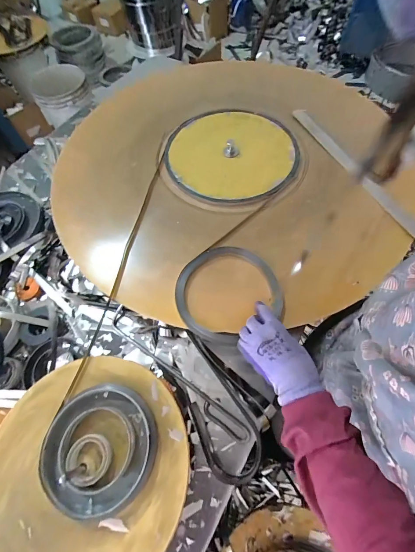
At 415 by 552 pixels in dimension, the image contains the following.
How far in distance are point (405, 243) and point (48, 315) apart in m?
0.706

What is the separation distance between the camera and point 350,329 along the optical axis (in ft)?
1.560

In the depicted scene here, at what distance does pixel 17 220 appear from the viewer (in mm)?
643

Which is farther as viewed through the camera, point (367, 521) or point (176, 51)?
point (176, 51)

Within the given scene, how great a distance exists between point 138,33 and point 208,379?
160.3 centimetres

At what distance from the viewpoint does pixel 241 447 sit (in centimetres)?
44.5

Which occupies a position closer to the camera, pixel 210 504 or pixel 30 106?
pixel 210 504

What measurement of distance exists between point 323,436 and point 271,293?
0.793ft

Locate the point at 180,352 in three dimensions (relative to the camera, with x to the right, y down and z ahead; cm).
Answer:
(-4.8, 13.9, 51.4)

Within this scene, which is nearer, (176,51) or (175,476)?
(175,476)

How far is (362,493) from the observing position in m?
0.263

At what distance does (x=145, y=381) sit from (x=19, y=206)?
0.522 meters

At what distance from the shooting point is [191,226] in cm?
56.6

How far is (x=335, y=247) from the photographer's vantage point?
1.751ft

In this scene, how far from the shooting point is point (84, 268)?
1.781ft

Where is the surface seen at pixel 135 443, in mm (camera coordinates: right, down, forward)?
(-101, 232, 401)

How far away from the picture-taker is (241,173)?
2.124 ft

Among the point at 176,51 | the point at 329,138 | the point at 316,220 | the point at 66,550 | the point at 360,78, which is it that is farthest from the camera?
the point at 360,78

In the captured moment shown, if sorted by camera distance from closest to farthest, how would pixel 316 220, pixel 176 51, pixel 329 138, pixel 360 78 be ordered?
pixel 316 220, pixel 329 138, pixel 176 51, pixel 360 78

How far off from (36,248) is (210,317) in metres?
0.425

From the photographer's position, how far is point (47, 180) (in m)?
0.701

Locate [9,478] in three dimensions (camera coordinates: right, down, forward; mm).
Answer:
(-272, 279, 401)
